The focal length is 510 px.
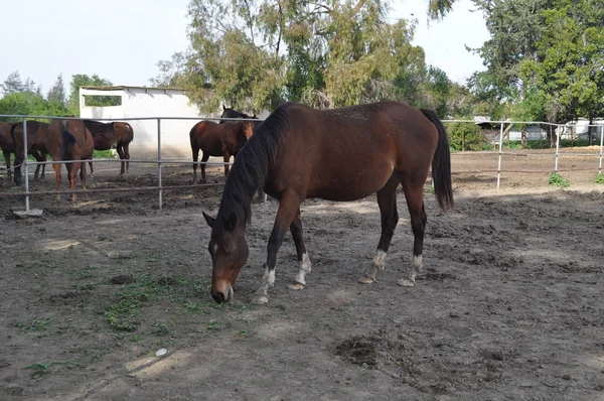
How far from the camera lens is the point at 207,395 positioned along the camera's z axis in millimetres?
2725

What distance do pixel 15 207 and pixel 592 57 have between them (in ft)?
115

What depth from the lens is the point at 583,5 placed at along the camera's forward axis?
34.8m

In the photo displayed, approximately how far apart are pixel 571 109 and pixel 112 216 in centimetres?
3363

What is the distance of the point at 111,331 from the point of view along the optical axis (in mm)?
3568

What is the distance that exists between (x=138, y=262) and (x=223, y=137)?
737 centimetres

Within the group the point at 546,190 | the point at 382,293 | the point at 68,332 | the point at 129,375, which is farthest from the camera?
the point at 546,190

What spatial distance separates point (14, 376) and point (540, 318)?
143 inches

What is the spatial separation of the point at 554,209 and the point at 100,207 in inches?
319

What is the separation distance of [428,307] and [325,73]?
18799mm

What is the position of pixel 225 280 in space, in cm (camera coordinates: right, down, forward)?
(-61, 64, 406)

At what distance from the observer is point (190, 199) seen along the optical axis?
32.6 feet

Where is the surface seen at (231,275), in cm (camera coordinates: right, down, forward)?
(-57, 60, 409)

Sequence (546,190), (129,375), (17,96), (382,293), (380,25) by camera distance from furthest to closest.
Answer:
1. (17,96)
2. (380,25)
3. (546,190)
4. (382,293)
5. (129,375)

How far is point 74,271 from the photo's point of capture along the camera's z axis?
5.10m

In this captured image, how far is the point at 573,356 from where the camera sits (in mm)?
3283

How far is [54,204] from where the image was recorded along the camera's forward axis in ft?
29.9

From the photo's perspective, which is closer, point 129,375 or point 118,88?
point 129,375

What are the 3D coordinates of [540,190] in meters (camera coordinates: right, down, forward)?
(5.39, -0.22, 11.55)

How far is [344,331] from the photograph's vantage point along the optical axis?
146 inches

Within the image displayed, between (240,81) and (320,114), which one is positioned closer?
(320,114)

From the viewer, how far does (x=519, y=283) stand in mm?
4922

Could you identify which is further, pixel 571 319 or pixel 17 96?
pixel 17 96
